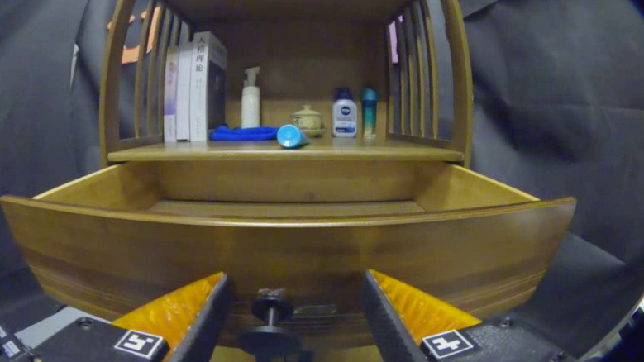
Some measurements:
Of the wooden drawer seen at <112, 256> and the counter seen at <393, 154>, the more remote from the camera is the counter.
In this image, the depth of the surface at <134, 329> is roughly 6.9cm.
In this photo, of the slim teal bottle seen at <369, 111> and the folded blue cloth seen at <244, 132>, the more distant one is the slim teal bottle.
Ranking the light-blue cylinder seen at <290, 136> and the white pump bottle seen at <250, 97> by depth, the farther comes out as the white pump bottle.
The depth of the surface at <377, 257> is 14.6cm.
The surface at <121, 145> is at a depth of 32.2cm.
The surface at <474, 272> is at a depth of 16.1cm.
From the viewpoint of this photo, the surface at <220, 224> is 13.1cm away.
